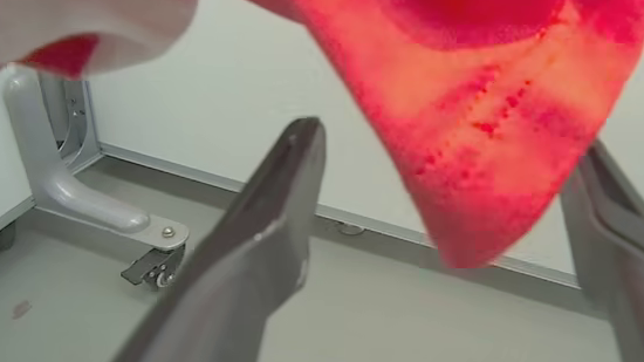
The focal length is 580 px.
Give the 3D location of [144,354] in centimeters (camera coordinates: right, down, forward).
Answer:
(-1.9, 1.9, 7.1)

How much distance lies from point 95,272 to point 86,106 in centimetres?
23.8

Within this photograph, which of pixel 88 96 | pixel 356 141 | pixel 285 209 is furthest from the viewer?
pixel 88 96

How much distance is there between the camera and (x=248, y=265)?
0.273 ft

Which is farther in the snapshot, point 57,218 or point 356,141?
point 57,218

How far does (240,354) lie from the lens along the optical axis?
3.15 inches

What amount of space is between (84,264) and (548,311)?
2.053 ft

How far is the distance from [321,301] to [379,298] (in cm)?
7.7

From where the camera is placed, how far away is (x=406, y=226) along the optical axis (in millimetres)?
785

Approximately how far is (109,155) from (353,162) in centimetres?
40.4

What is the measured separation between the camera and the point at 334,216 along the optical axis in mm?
823

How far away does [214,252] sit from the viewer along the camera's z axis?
0.08 meters

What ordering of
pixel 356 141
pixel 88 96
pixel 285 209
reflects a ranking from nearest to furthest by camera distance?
pixel 285 209 → pixel 356 141 → pixel 88 96

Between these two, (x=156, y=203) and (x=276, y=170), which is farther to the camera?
(x=156, y=203)

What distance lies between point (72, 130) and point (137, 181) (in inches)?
5.00

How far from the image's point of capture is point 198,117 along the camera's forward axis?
826 mm

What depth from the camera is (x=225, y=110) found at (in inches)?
31.48

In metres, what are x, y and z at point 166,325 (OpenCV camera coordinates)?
(-0.018, 0.016, 0.074)

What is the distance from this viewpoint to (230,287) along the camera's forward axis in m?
0.08

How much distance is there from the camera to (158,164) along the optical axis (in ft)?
2.98

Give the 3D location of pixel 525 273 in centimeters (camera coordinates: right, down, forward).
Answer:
(29.0, 13.4, 81.4)

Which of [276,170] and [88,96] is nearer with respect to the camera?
[276,170]
